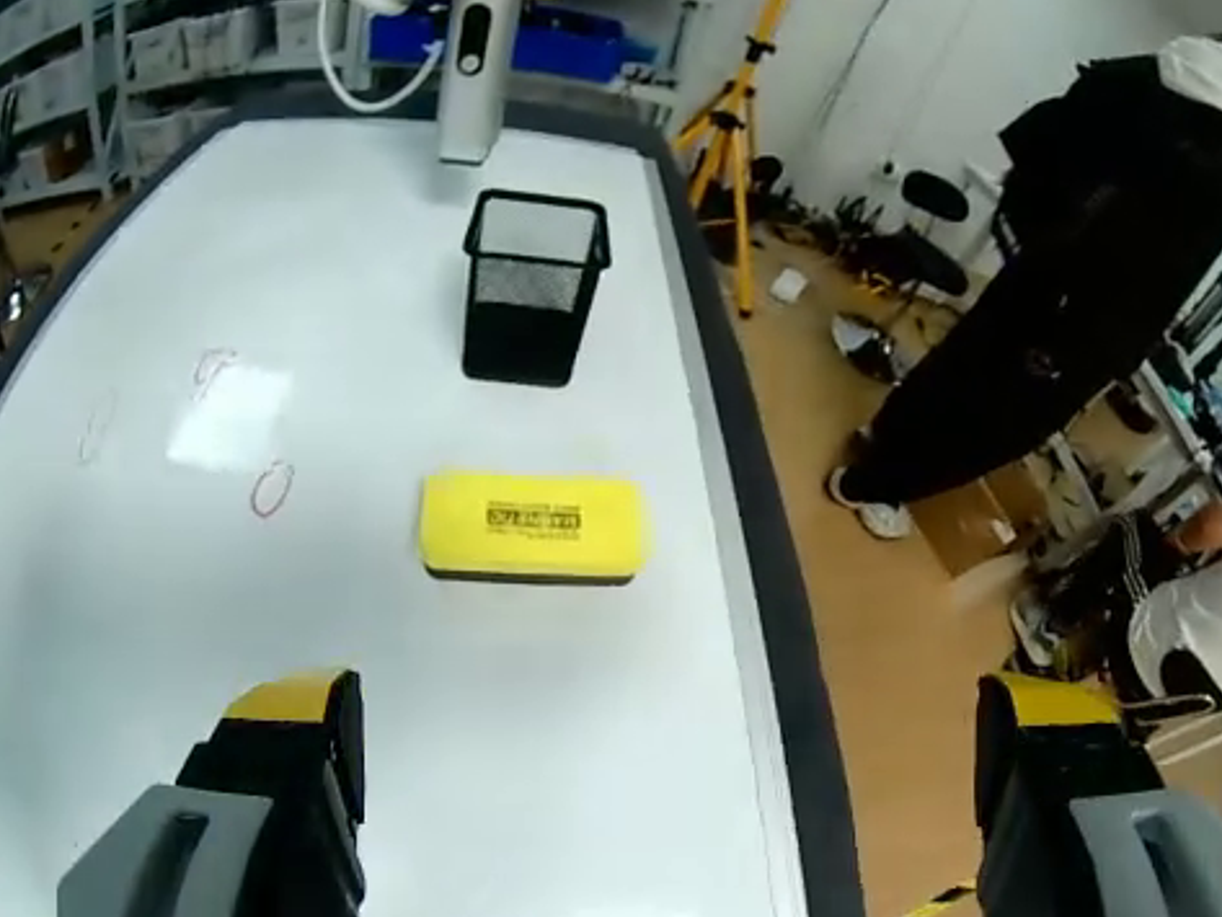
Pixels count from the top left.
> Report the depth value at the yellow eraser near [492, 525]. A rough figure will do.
10 inches.
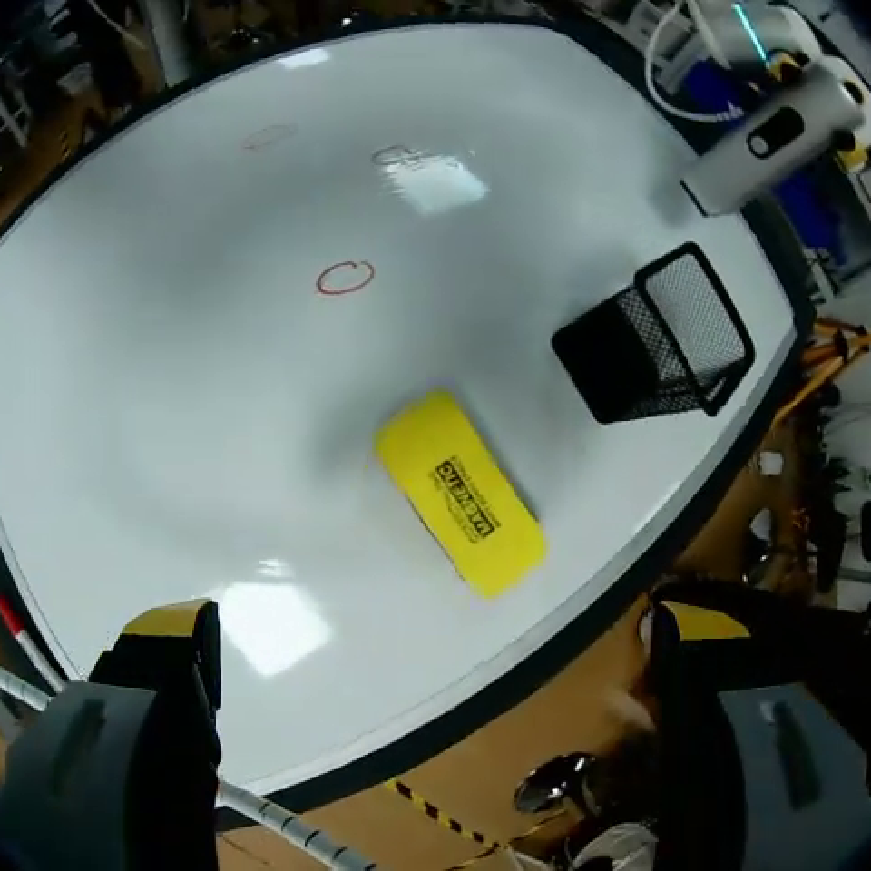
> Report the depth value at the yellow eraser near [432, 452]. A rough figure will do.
8 inches.
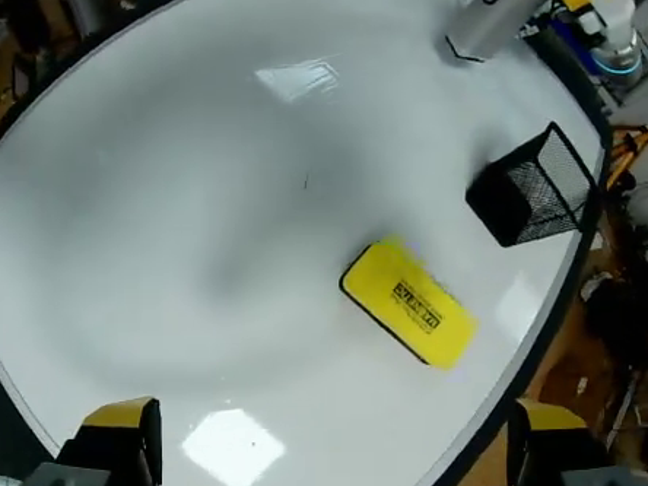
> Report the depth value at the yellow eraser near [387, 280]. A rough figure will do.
9 inches.
